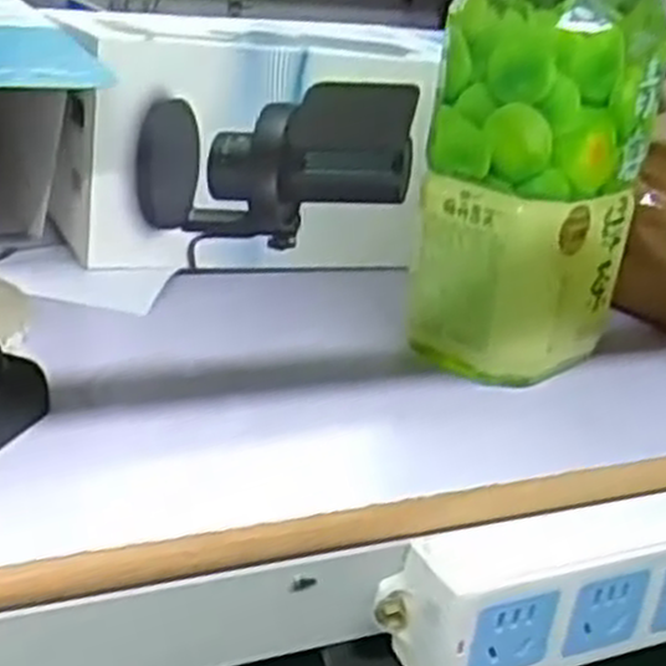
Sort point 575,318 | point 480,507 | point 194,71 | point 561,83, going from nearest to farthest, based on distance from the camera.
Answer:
1. point 480,507
2. point 561,83
3. point 575,318
4. point 194,71

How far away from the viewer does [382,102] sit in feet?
1.76

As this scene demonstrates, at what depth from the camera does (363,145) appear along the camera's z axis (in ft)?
1.77

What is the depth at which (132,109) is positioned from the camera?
480mm

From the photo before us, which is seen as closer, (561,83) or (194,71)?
(561,83)

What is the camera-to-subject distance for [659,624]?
381 millimetres

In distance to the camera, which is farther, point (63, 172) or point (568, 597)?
point (63, 172)

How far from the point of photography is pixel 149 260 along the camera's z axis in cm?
50.4

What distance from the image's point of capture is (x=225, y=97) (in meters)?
0.49

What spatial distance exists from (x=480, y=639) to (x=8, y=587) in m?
0.16

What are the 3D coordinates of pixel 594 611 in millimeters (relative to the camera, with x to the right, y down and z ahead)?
(95, 102, 365)

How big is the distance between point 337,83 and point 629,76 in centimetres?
16.4

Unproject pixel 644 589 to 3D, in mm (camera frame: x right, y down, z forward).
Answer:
(114, 94, 369)

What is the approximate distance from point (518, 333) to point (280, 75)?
0.18m

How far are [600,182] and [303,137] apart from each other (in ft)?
0.55

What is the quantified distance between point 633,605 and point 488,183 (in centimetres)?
17.4

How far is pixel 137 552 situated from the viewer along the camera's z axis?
0.991ft

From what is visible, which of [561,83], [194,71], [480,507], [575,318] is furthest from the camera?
[194,71]

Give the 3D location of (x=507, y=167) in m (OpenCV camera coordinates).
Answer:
(0.069, -0.066, 0.405)

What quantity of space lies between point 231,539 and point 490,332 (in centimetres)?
16.6

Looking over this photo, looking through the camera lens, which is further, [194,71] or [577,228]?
[194,71]

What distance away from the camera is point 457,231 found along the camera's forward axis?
0.43m

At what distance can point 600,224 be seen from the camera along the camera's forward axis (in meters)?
0.43
